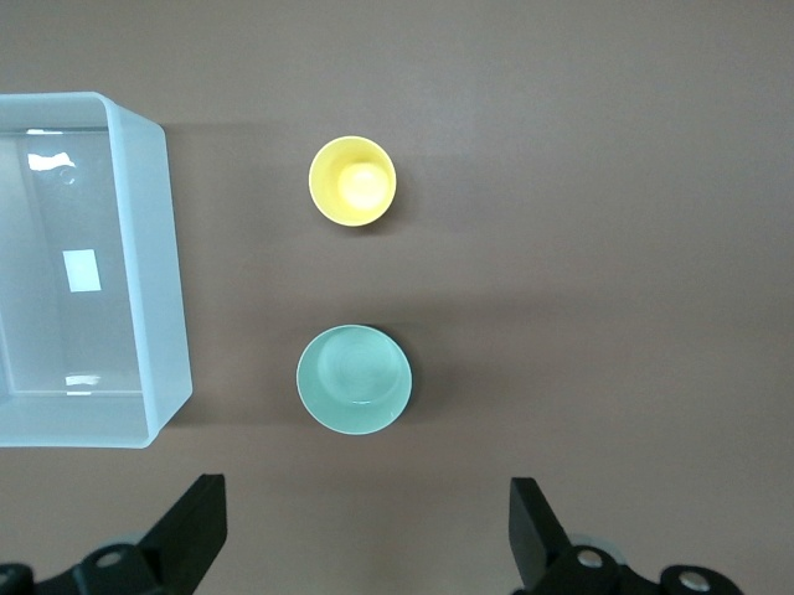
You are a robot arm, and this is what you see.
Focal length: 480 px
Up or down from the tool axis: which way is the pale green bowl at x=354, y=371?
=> Shift down.
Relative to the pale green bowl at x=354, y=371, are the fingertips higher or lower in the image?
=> The fingertips are lower in the image.
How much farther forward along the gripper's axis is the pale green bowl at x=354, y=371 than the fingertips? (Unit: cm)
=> That'd be 37.7 cm.
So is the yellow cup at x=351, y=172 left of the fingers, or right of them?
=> Hmm, left.
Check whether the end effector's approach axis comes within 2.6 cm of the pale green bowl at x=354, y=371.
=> No.
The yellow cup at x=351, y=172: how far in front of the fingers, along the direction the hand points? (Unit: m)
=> About 0.349 m, forward only.
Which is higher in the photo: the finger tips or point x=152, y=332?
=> In the photo, point x=152, y=332 appears higher than the finger tips.
